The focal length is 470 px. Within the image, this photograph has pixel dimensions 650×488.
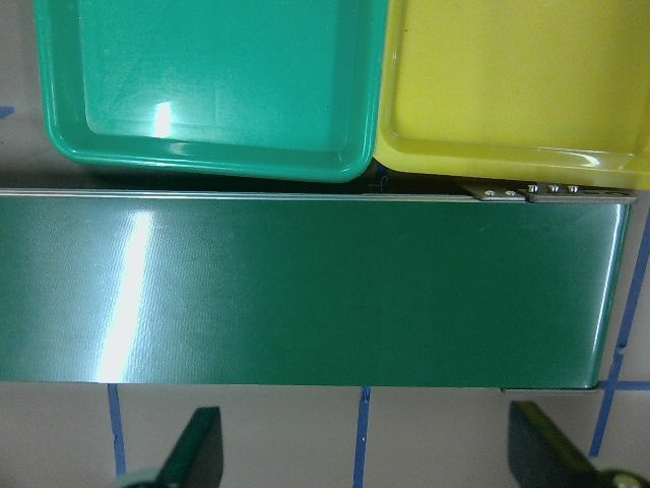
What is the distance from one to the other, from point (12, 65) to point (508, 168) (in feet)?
1.30

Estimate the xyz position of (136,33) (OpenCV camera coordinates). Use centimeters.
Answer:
(-14.9, -15.9, 35.8)

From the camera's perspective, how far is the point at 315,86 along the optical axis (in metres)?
0.37

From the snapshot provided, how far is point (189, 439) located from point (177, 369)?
26.4 cm

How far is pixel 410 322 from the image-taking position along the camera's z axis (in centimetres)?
35.9

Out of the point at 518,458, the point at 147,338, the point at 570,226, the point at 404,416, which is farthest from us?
the point at 404,416

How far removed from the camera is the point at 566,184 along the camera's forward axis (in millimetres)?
364

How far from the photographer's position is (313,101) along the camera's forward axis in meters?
0.37

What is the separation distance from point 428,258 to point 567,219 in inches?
4.03

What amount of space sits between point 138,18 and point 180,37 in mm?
33

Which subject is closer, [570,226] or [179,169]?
[570,226]

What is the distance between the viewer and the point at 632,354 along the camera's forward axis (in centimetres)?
44.8

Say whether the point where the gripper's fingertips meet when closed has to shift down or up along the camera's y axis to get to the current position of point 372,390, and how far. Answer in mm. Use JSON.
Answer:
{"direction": "down", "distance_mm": 86}

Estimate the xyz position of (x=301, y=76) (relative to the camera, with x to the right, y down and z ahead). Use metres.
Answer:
(-0.023, -0.128, 0.367)

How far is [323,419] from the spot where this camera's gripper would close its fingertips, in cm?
32.9

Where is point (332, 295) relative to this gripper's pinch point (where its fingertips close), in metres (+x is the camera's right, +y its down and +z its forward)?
(-0.010, -0.019, 0.192)

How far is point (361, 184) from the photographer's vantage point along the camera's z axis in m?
0.40

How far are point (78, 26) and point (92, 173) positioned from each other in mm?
113

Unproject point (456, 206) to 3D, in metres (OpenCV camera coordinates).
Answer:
(0.089, -0.024, 0.332)

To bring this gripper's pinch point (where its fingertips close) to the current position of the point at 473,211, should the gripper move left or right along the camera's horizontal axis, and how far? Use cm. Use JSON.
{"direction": "right", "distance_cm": 9.0}

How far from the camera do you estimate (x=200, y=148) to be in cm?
37.5

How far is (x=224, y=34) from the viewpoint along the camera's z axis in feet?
1.17

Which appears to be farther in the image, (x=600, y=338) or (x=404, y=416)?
(x=404, y=416)

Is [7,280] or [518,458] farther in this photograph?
[7,280]

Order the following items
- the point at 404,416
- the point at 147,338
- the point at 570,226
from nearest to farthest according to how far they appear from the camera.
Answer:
1. the point at 570,226
2. the point at 147,338
3. the point at 404,416

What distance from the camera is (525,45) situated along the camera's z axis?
1.195ft

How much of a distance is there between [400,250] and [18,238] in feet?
0.91
